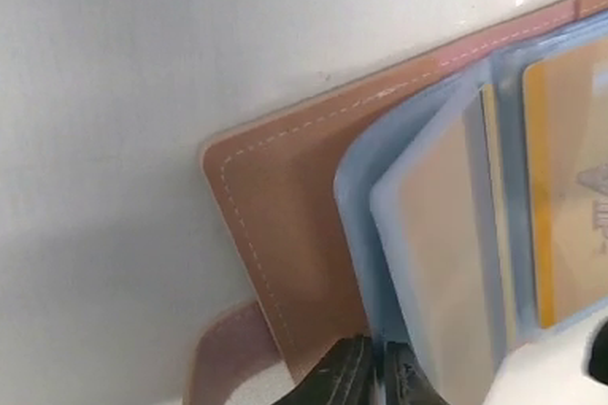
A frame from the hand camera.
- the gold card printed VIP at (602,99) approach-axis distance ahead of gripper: 6cm
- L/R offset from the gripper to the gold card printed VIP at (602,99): Right 6cm
